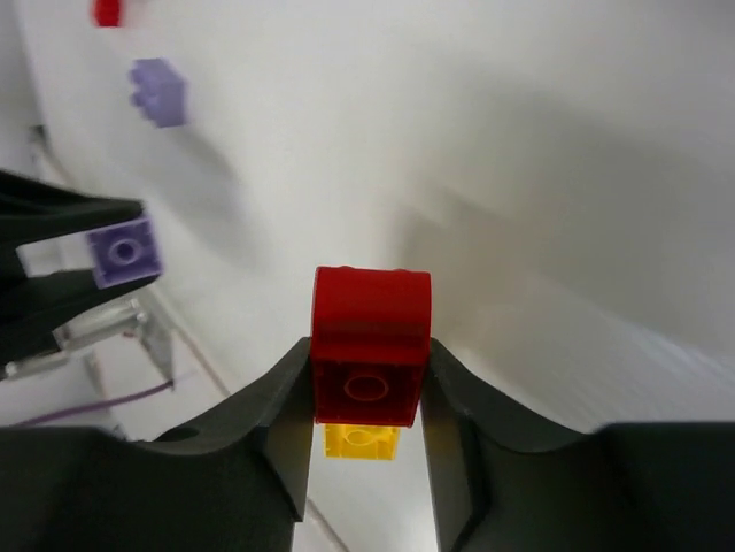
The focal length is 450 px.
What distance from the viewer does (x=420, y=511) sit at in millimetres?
268

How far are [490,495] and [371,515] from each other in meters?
0.28

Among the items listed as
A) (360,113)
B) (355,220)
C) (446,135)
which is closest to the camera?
(446,135)

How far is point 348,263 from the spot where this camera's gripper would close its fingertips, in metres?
0.10

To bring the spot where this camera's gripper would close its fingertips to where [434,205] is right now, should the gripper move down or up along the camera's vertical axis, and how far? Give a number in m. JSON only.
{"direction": "up", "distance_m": 0.053}

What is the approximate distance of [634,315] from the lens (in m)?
0.14

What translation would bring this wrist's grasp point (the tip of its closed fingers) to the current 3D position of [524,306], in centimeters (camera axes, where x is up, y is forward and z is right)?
(1.2, 2.2, 5.9)

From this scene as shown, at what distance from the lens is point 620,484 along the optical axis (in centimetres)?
3.8

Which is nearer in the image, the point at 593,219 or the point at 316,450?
the point at 593,219

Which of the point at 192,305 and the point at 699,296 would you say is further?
the point at 192,305

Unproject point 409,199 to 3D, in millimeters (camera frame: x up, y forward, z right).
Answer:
(35, 195, 14)

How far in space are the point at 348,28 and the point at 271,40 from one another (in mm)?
59

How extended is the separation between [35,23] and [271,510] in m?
0.68

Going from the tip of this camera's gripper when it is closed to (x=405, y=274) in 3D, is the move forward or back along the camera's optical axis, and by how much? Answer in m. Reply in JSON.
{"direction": "back", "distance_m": 0.022}

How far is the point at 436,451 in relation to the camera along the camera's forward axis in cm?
11.9

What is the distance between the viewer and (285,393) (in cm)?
9.6

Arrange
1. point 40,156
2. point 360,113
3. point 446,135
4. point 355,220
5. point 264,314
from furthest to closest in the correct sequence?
point 40,156 > point 264,314 > point 355,220 > point 360,113 > point 446,135

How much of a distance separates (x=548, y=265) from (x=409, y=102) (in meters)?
0.08

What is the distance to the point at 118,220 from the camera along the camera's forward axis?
225mm

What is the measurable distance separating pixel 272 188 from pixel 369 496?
0.700ft

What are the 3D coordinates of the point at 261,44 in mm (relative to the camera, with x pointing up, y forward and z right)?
(124, 234, -60)

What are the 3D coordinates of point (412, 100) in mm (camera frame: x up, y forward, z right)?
(71, 177, 15)

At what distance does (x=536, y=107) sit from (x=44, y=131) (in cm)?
78.6

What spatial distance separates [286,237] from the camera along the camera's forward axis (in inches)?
10.91

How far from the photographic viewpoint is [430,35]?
0.530 feet

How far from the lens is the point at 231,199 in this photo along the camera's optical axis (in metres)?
0.31

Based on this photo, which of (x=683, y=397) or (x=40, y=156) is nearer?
(x=683, y=397)
